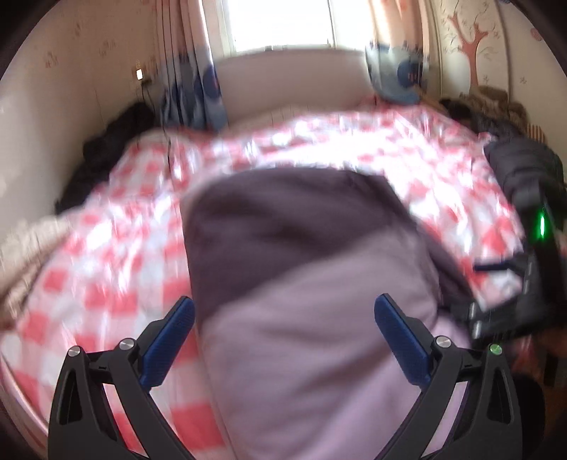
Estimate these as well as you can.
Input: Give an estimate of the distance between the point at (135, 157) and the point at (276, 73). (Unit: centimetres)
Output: about 82.4 centimetres
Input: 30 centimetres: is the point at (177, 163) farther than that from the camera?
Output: yes
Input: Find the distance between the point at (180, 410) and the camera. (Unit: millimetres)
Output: about 172 millimetres
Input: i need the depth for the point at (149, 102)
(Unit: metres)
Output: about 0.790 metres
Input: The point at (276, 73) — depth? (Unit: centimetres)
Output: about 93.0 centimetres
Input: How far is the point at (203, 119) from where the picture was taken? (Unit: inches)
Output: about 36.6 inches
